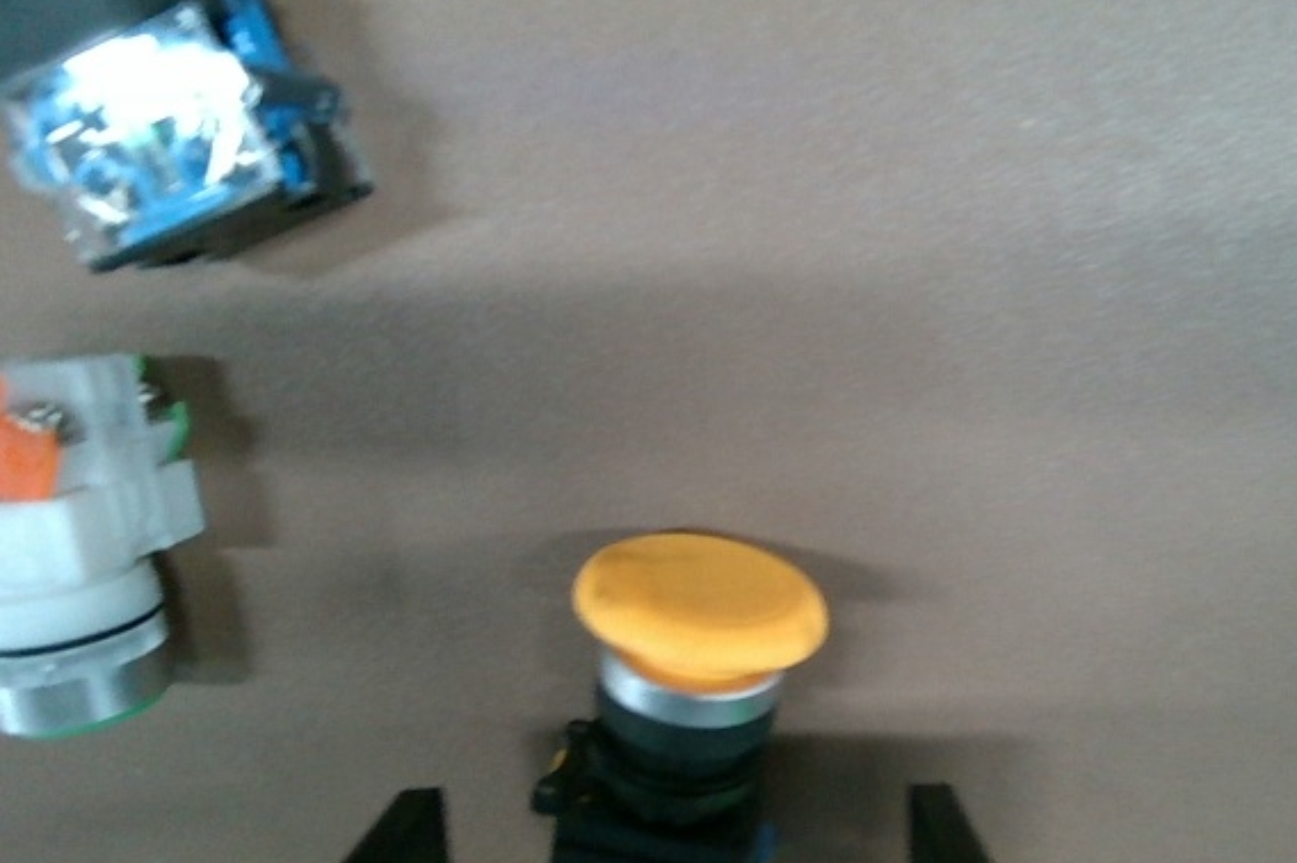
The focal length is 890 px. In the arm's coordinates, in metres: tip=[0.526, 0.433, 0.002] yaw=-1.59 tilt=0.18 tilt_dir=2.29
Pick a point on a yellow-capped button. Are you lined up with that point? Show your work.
Yellow-capped button: pixel (679, 736)
Where the gripper would land: (677, 809)
Offset right in the image: about 0.004 m
Offset up in the image: about 0.028 m
Image right, in the arm's axes = (cos(yaw), sin(yaw)) = (cos(-1.59), sin(-1.59)) = (-0.019, -1.000)
Image up, in the arm's axes = (-sin(yaw), cos(yaw)) = (1.000, -0.019)
Move = offset right * image right + offset up * image up = 0.004 * (-0.019, -1.000) + 0.028 * (1.000, -0.019) = (0.028, -0.005) m
New position = tip + move = (0.526, 0.433) + (0.028, -0.005) = (0.554, 0.428) m
Length of the move = sqrt(0.028^2 + (-0.005)^2) = 0.028 m
Lined up (within 0.02 m)? 0.028 >= 0.02, so no
